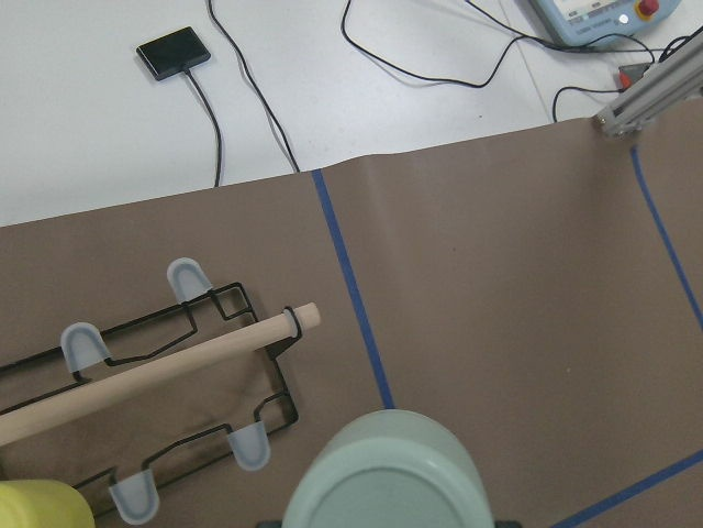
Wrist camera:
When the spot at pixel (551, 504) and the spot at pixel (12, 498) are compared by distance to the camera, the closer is the spot at pixel (12, 498).
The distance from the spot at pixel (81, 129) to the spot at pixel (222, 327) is thirty centimetres.
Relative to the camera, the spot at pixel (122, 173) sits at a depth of fifty-seven centimetres.
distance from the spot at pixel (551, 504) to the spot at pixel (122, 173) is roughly fifty-six centimetres
